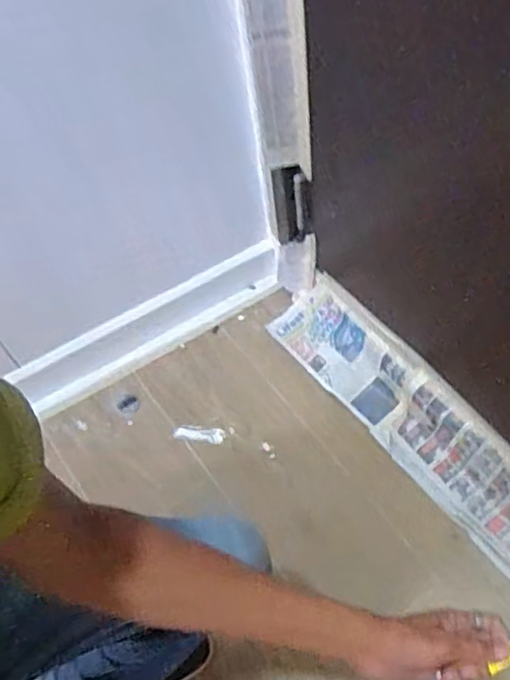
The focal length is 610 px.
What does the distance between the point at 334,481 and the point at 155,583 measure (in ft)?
2.165

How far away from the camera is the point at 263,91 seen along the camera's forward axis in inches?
41.14

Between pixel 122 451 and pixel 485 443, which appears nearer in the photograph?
pixel 485 443

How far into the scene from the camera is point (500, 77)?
36.55 inches

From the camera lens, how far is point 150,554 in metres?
0.468

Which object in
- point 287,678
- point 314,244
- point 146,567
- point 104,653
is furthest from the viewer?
point 314,244

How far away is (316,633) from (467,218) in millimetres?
772

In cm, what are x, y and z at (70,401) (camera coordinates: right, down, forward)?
(-37.0, 13.1, 129.9)

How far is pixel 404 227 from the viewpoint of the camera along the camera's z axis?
111.7cm

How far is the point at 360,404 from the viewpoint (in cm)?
117.0

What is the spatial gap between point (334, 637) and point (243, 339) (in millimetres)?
920

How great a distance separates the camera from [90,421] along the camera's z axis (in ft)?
4.052

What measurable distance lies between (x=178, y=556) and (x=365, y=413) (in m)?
0.737

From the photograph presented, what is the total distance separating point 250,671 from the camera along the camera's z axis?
0.944 m

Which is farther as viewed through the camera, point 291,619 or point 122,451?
point 122,451

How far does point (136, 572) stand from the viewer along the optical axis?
467 mm

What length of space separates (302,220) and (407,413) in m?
0.422

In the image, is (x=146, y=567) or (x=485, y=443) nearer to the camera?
(x=146, y=567)

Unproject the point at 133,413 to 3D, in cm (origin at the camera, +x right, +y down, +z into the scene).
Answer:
(-23.5, 15.0, 123.4)

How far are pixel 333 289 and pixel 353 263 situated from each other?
69 mm

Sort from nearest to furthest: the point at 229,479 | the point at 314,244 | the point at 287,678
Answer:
the point at 287,678
the point at 229,479
the point at 314,244

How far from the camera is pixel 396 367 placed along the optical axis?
1.142m

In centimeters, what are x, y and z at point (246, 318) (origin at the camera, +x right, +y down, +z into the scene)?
(-1.5, -4.1, 136.3)
